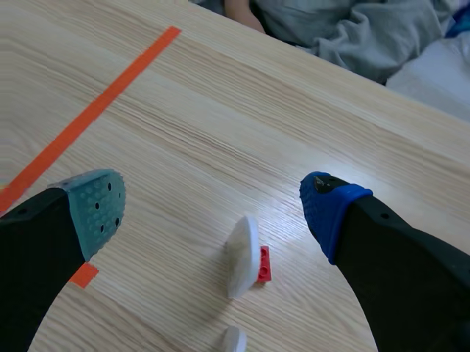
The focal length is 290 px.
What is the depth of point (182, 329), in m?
0.256
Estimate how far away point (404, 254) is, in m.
0.072
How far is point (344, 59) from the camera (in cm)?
55.8
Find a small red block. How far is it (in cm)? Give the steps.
Location: (265, 264)
Opposite edges: (264, 246), (264, 281)
Apparent size = 281 - 246 = 35 px
Physical size ~ 3.4 cm
Distance = focal length * physical size / apparent size = 290 * 3.4 / 35 = 28.2 cm
